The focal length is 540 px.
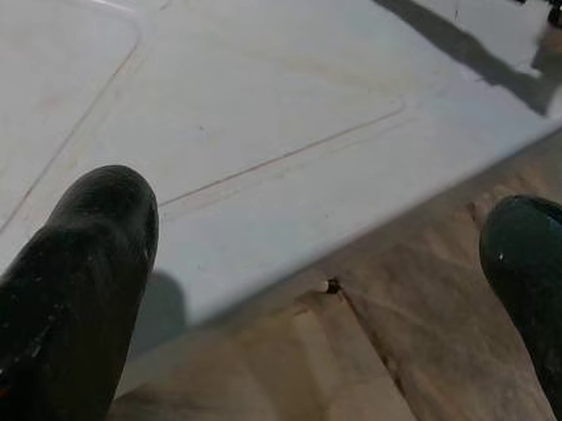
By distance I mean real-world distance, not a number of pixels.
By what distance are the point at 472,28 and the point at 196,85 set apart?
133 millimetres

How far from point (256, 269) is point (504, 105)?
0.13m

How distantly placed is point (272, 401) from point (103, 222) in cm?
81.7

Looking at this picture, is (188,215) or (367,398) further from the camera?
(367,398)

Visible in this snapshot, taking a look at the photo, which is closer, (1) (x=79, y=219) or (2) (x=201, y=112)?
(1) (x=79, y=219)

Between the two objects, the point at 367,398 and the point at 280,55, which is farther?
the point at 367,398

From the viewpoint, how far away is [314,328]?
0.90 m

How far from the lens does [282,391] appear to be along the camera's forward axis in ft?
2.79

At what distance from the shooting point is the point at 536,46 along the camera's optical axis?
236 millimetres

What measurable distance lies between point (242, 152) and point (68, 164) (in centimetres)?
5.0

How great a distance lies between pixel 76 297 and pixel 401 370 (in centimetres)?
89.9

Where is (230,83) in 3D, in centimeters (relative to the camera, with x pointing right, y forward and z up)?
(-1.7, 17.8, 4.3)

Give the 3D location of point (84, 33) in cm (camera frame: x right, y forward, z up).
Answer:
(-6.5, 17.4, 5.8)

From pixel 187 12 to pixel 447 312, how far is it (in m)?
0.88

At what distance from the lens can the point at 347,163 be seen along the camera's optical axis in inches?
6.83

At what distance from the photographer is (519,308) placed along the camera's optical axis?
3.50 inches

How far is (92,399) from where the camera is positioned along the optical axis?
0.07 meters

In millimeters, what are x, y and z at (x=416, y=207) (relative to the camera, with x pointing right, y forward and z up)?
(45, 175, 1)

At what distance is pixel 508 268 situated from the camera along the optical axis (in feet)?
0.30

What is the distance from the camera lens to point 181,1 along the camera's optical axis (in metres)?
0.19

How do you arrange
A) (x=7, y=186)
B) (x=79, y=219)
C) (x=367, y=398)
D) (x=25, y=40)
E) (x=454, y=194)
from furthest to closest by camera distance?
(x=367, y=398)
(x=454, y=194)
(x=25, y=40)
(x=7, y=186)
(x=79, y=219)

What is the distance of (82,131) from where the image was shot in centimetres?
15.4

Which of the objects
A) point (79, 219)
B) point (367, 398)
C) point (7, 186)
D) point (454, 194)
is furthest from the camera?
point (367, 398)
